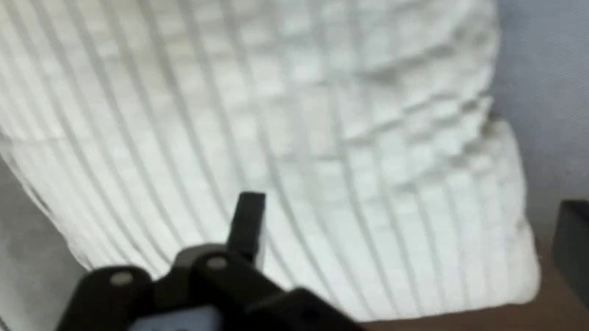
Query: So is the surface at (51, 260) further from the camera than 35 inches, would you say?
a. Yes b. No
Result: b
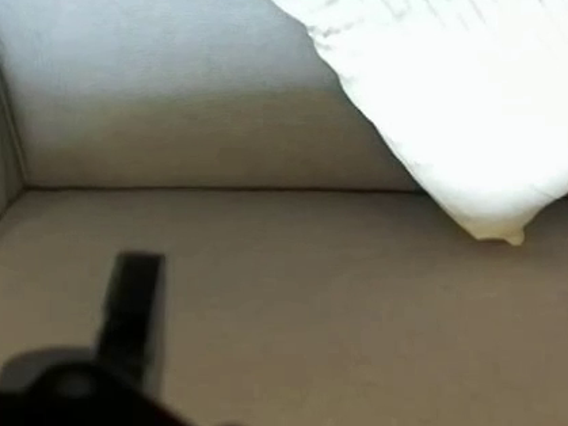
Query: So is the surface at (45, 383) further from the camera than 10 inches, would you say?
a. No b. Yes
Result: a
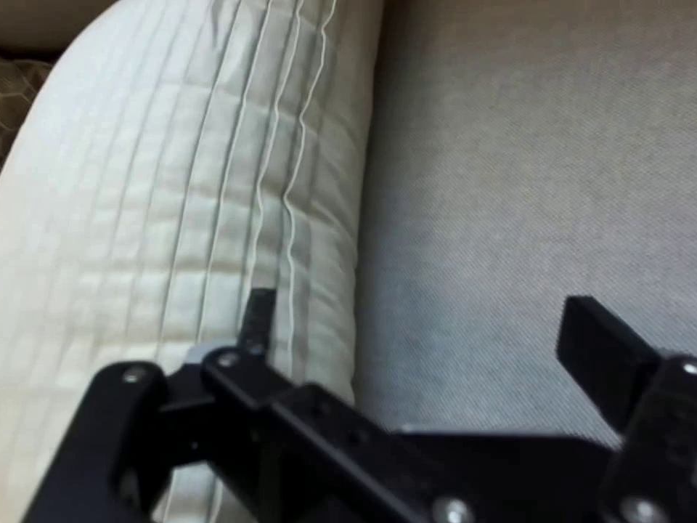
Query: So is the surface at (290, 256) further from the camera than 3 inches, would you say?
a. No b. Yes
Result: b
